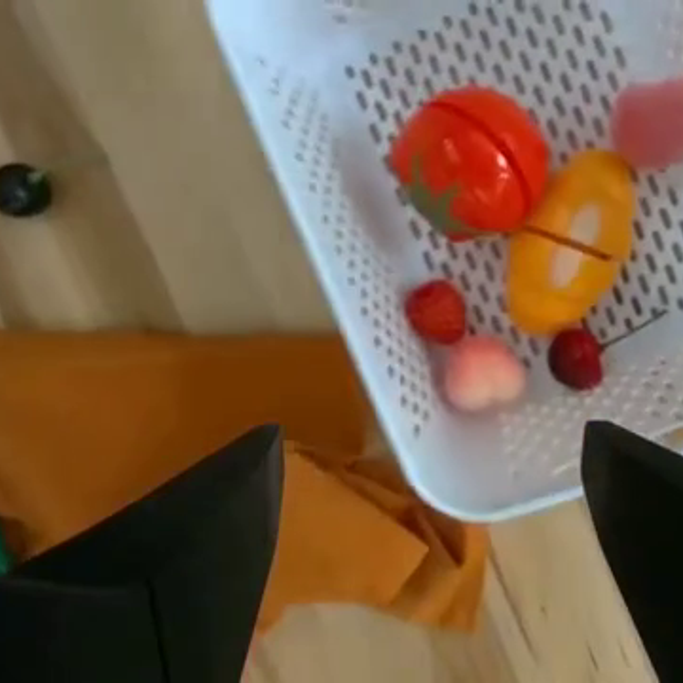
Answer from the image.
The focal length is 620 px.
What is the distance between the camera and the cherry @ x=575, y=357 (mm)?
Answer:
about 241 mm
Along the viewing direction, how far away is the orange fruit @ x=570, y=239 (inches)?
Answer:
about 9 in
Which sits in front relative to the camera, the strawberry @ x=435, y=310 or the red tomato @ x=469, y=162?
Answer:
the red tomato
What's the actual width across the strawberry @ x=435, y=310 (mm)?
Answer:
about 24 mm
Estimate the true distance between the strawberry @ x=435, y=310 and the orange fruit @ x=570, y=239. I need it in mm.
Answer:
about 58 mm
